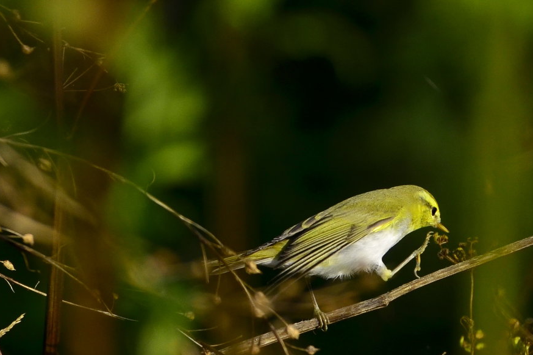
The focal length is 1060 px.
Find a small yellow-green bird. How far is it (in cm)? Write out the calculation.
Location: (346, 238)
Endpoints: (213, 272), (437, 208)
Size in the image = sqrt((437 - 213)**2 + (272 - 208)**2) = 233 px
Real size ~ 11.2 cm
Depth = focal length * real size / size in the image = 1060 * 11.2 / 233 = 51.0 cm
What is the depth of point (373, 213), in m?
0.52
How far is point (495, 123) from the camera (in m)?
0.25
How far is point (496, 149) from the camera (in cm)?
24.6
